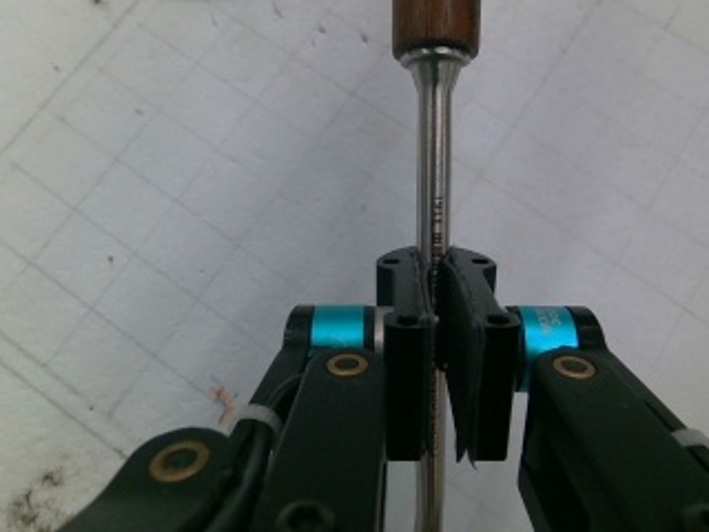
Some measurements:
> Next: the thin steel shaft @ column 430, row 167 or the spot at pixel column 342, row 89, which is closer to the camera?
thin steel shaft @ column 430, row 167
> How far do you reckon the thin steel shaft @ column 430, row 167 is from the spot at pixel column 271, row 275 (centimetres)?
7.0
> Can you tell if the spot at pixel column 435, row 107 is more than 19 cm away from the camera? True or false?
False
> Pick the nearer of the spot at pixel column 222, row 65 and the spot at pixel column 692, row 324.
spot at pixel column 692, row 324
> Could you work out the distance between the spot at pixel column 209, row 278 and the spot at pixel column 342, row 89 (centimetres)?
7.2
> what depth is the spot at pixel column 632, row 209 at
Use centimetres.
14.1
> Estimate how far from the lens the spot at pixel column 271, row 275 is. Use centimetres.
14.4
